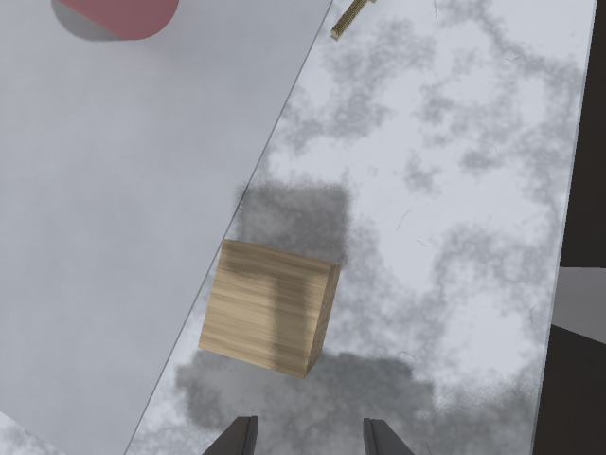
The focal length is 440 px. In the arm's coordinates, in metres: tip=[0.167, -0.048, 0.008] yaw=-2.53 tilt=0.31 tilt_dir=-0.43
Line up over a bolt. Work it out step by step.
Bolt: at (347, 17)
Spot straight below the gripper: (338, 364)
Gap right in the picture ≈ 0.006 m
Gap up in the picture ≈ 0.180 m
Picture right, in the arm's axes = (cos(yaw), sin(yaw)) = (cos(-2.53), sin(-2.53)) = (-0.819, -0.574)
Picture up, in the arm's axes = (-sin(yaw), cos(yaw)) = (0.574, -0.819)
Move = gap right · picture right + gap up · picture up = 0.006 · (-0.819, -0.574) + 0.180 · (0.574, -0.819) = (0.098, -0.151) m
New position = tip + move = (0.167, -0.048) + (0.098, -0.151) = (0.265, -0.199) m
Distance to move = √(0.098² + (-0.151)²) = 0.180 m
Already lined up (within 0.02 m)? 0.180 ≥ 0.02, so no
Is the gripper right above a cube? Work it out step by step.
Cube: at (269, 307)
Spot straight below the gripper: (338, 364)
Gap right in the picture ≈ -0.024 m
Gap up in the picture ≈ 0.032 m
Picture right, in the arm's axes = (cos(yaw), sin(yaw)) = (cos(-2.53), sin(-2.53)) = (-0.819, -0.574)
Picture up, in the arm's axes = (-sin(yaw), cos(yaw)) = (0.574, -0.819)
Move = gap right · picture right + gap up · picture up = -0.024 · (-0.819, -0.574) + 0.032 · (0.574, -0.819) = (0.038, -0.012) m
New position = tip + move = (0.167, -0.048) + (0.038, -0.012) = (0.205, -0.060) m
Distance to move = √(0.038² + (-0.012)²) = 0.040 m
Lined up (within 0.02 m)? 0.040 ≥ 0.02, so no
